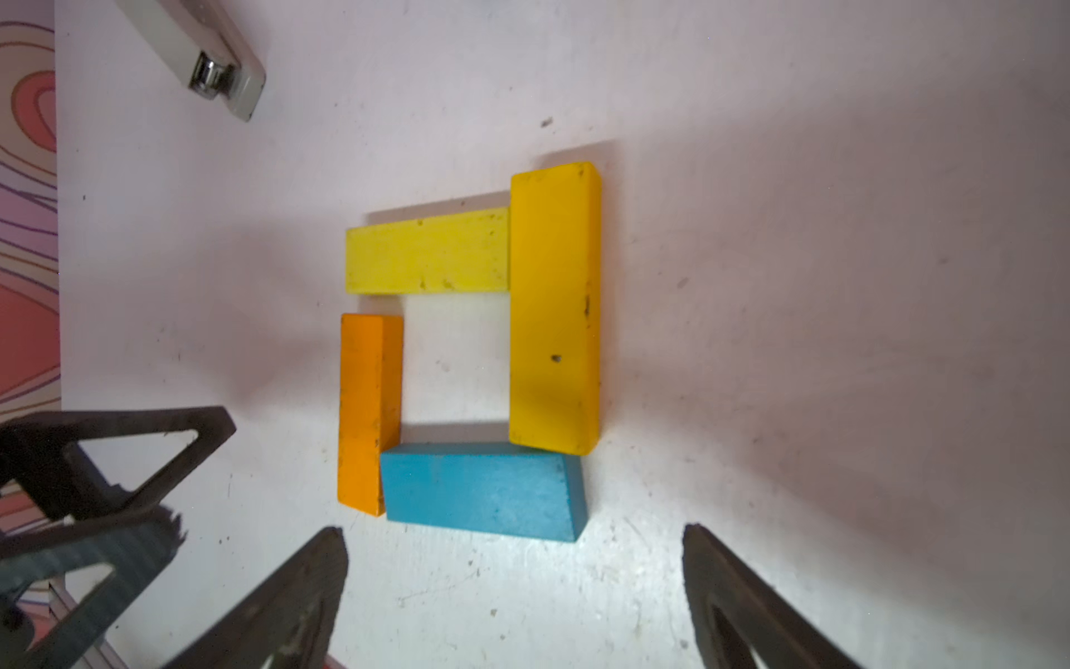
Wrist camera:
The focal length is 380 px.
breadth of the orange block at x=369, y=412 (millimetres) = 30
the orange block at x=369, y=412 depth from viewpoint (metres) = 0.176
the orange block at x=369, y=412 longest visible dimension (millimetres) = 88
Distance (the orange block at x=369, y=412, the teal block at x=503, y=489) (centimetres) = 7.5
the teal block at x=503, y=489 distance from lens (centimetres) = 14.3
